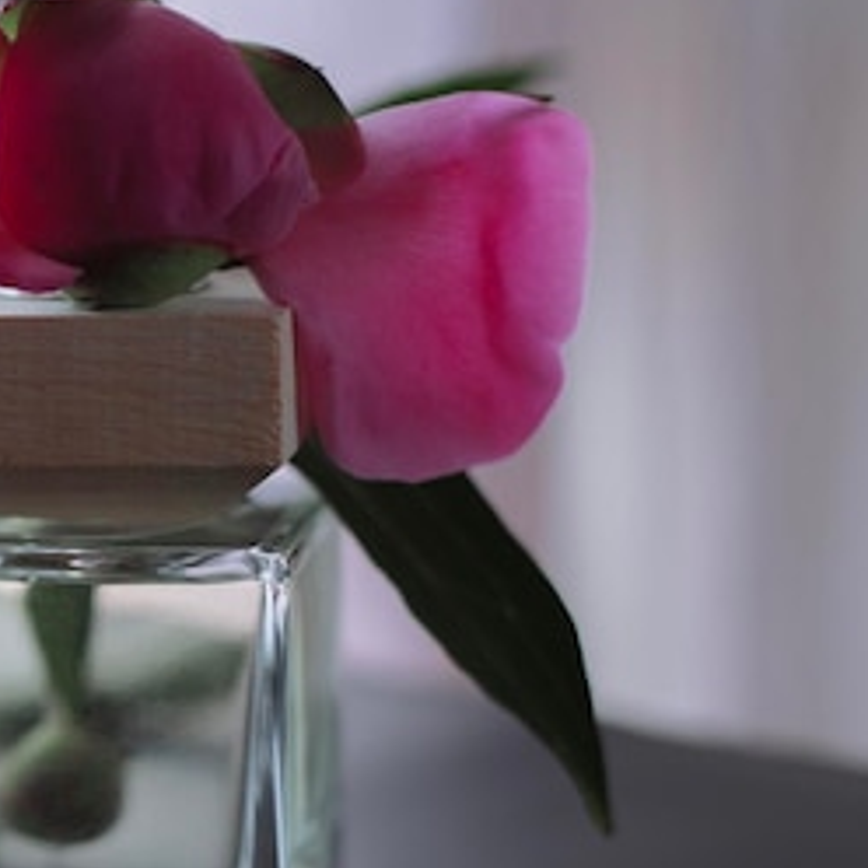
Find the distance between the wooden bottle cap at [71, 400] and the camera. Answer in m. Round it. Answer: 0.58 m
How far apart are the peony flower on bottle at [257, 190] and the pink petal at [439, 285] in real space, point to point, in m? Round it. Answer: 0.03 m
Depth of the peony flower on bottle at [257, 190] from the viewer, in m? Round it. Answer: 0.57 m
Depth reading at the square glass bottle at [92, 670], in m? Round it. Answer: 0.61 m
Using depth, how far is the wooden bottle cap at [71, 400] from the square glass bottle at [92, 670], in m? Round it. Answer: 0.05 m
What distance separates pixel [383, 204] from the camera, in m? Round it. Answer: 0.59 m
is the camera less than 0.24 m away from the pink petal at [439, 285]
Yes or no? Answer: No
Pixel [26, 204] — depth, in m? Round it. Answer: 0.58 m
